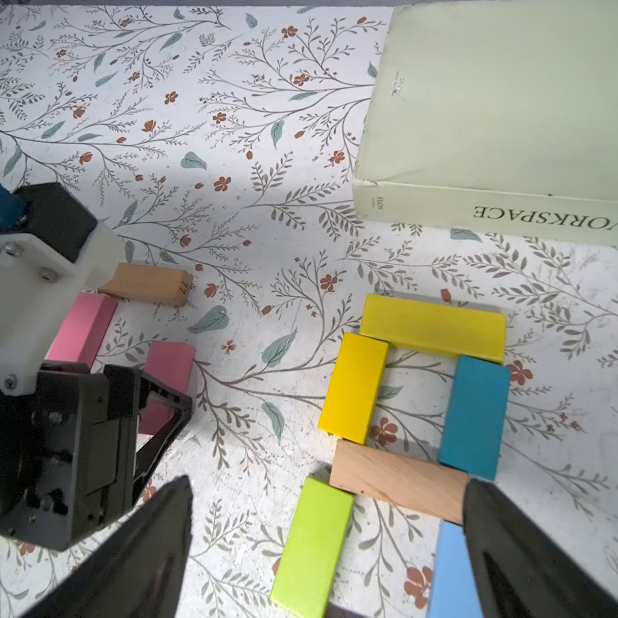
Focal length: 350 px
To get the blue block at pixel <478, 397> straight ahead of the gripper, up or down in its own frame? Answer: down
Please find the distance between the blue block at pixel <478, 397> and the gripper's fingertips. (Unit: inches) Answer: 5.5 inches
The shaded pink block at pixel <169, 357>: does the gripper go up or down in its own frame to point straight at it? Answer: down
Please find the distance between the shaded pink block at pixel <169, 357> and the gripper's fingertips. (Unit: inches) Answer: 7.6 inches
